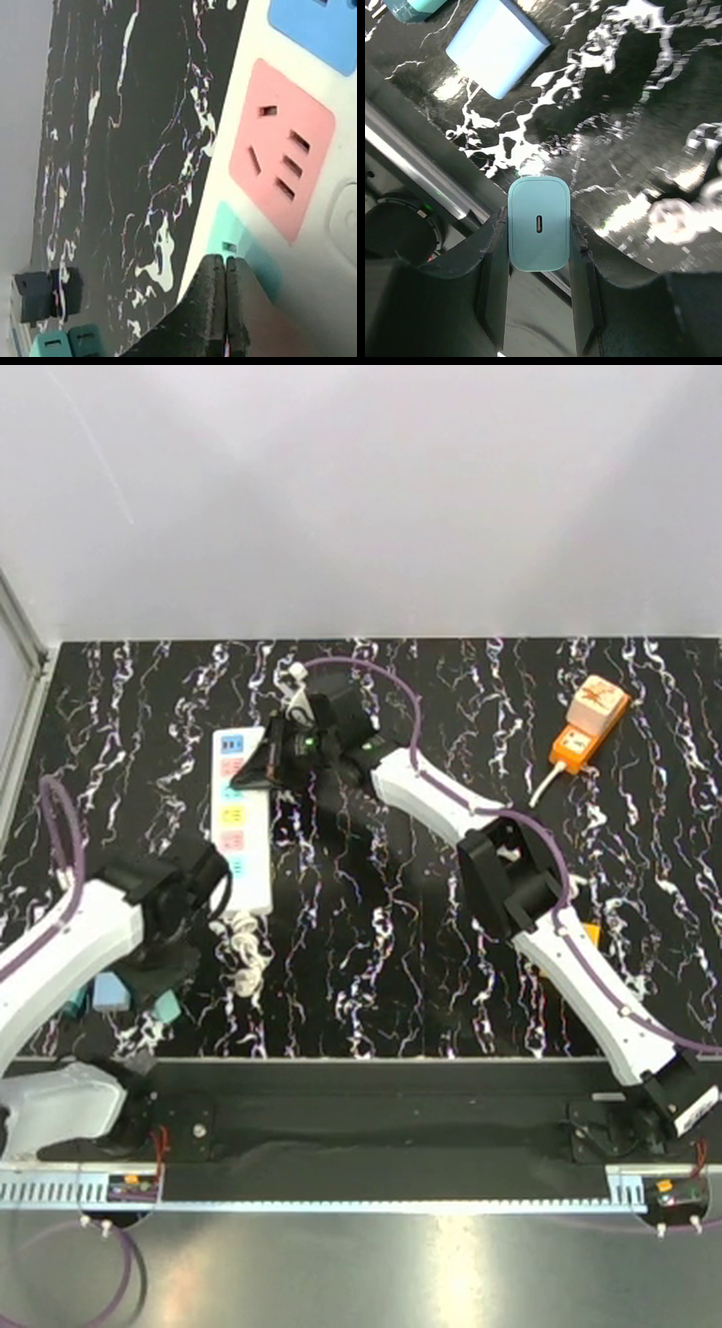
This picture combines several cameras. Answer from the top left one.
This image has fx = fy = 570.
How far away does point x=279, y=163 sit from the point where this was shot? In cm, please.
13.0 cm
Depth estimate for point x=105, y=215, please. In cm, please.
35.1 cm
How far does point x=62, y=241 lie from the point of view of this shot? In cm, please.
45.1 cm
